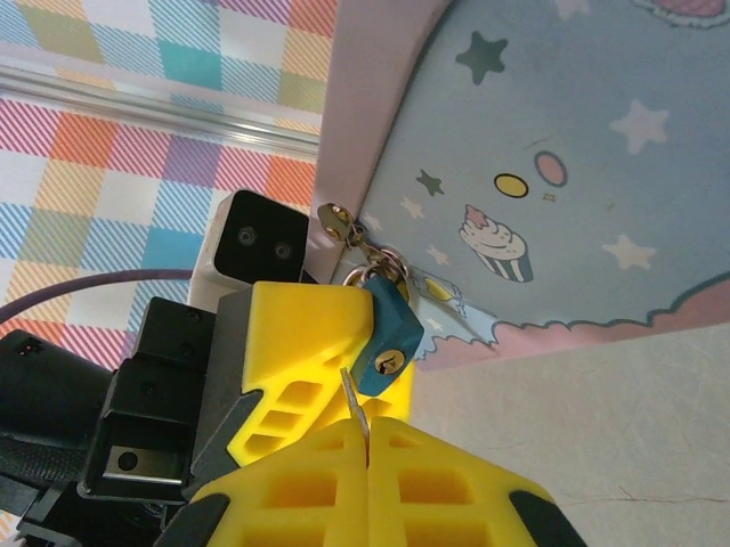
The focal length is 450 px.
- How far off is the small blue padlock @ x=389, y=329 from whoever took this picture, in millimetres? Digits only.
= 116
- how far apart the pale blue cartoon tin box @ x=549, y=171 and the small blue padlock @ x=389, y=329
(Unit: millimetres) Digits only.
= 61
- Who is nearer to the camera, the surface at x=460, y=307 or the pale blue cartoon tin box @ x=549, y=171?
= pale blue cartoon tin box @ x=549, y=171
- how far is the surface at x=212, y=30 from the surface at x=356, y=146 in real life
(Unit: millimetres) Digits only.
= 629
